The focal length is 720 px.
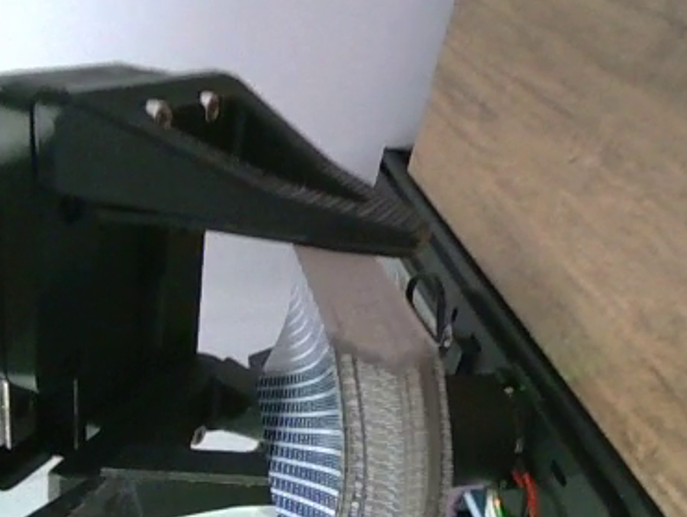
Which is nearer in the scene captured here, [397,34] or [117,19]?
[117,19]

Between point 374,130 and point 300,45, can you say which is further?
point 374,130

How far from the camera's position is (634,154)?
1.098 ft

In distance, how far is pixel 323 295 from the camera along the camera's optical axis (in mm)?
133

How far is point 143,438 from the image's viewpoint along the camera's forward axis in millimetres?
193

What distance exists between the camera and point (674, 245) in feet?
1.006

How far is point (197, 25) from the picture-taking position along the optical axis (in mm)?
557

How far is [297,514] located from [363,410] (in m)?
0.038

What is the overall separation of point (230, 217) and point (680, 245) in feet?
0.752

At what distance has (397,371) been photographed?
0.115 metres

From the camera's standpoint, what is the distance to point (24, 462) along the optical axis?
188 millimetres

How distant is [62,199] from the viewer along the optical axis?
6.25 inches

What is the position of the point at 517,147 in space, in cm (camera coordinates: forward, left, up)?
(43.6, -10.7, 6.8)

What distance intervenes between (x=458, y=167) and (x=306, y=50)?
170 mm

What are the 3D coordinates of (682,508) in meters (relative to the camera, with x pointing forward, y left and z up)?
(0.295, -0.145, -0.107)

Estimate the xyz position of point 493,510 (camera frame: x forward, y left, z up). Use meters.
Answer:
(0.413, -0.087, -0.146)

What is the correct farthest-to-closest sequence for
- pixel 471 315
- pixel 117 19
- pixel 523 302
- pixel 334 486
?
pixel 117 19 → pixel 471 315 → pixel 523 302 → pixel 334 486

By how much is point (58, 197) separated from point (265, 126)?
0.053m

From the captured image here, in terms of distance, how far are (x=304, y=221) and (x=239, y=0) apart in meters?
0.449

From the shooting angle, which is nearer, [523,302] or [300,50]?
[523,302]

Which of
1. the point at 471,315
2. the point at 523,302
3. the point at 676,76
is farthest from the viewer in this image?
the point at 471,315

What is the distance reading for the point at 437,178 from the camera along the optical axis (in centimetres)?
54.1

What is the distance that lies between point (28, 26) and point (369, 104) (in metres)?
0.264
